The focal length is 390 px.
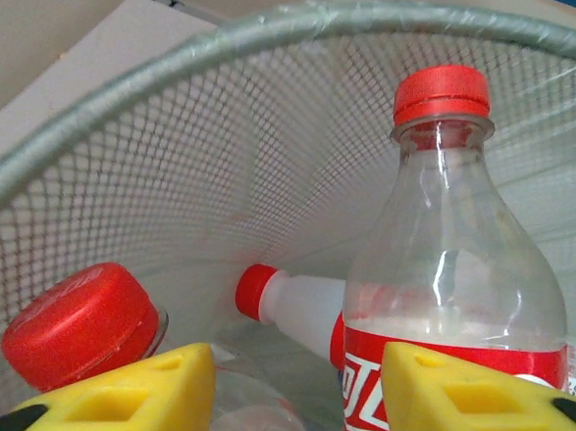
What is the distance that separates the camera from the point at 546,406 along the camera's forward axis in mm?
60

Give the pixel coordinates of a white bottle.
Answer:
[300,304]

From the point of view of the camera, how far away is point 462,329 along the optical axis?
9.5cm

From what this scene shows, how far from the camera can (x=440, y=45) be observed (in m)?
0.124

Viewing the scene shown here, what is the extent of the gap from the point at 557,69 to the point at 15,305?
0.572 feet

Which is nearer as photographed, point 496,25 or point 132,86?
point 132,86

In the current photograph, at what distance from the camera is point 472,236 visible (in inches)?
4.26

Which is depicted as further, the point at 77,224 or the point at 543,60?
the point at 543,60

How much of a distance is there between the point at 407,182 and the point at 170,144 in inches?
2.88

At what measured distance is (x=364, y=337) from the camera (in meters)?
0.107

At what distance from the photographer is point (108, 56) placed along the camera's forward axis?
1.573ft

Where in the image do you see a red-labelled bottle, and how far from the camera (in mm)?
(452, 279), 102 mm

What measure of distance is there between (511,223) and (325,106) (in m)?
0.070

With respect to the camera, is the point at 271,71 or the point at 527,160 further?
the point at 527,160

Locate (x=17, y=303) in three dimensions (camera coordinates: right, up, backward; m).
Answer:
(-0.066, -0.021, -0.093)

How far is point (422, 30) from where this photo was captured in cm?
11.9

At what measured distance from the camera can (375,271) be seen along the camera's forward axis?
0.114 meters

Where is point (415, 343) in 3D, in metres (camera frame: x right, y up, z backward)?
(0.033, -0.033, -0.097)
